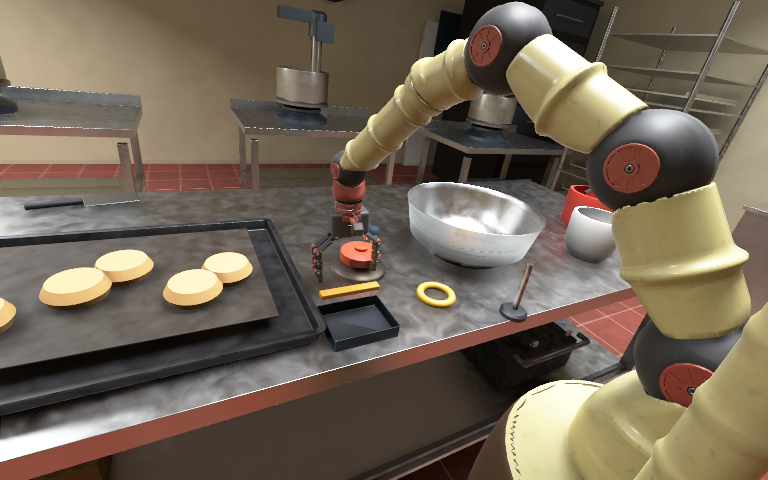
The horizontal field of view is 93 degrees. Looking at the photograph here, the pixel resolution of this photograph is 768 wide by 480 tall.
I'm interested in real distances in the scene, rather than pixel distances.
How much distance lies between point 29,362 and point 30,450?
143 millimetres

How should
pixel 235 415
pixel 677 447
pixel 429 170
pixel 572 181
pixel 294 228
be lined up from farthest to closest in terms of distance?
1. pixel 429 170
2. pixel 572 181
3. pixel 294 228
4. pixel 235 415
5. pixel 677 447

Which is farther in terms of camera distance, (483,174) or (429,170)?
(429,170)

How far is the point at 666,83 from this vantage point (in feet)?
12.48

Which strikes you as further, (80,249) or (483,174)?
(483,174)

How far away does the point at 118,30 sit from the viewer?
365.0 cm

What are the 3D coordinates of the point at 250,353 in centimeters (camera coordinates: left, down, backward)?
(25.0, 21.3, -68.2)

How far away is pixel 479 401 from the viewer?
1.40 metres

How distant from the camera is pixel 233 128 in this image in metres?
4.53

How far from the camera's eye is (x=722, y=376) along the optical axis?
8.37 inches

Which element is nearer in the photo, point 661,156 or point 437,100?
point 661,156

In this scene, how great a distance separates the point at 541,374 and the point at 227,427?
1253 millimetres

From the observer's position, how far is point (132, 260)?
78.0 cm

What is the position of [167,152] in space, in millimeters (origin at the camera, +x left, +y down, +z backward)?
(2576, -1041, -4325)

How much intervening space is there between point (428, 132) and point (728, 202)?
2929 millimetres

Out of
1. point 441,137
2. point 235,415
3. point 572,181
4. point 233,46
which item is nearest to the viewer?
point 235,415

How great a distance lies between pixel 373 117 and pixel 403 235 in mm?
624

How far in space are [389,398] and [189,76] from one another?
426.7 cm

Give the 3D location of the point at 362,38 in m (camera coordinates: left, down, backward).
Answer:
(0.280, -2.627, -4.740)

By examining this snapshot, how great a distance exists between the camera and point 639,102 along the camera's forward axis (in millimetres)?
381

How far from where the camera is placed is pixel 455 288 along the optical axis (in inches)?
39.39

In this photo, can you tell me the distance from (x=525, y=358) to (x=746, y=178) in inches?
138.07

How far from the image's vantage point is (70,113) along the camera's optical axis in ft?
7.51
